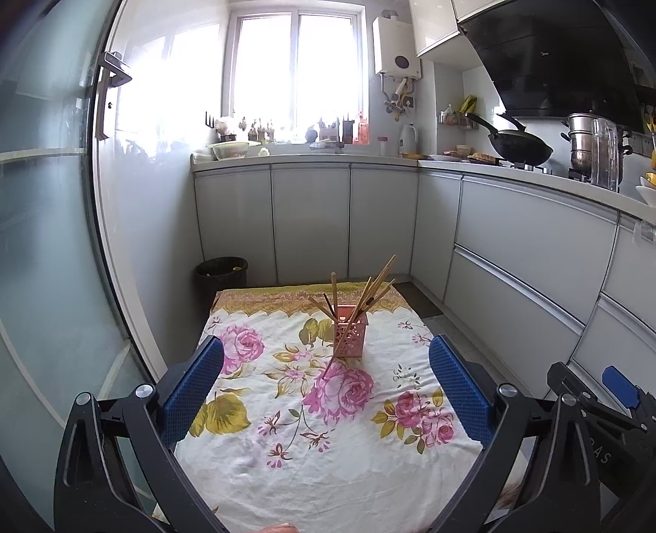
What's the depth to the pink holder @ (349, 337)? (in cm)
54.1
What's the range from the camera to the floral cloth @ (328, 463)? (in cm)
31.4
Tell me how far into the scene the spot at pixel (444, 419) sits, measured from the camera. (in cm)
37.6
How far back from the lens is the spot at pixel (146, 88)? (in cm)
48.6
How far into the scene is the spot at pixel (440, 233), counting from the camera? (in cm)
117.6
